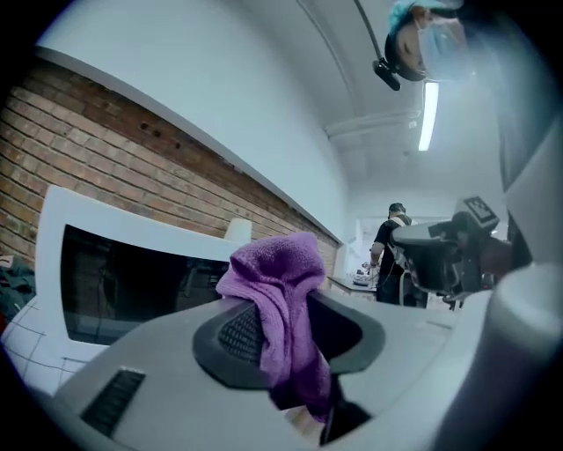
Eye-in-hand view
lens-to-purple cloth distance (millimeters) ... 98
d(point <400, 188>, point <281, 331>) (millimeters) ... 3551
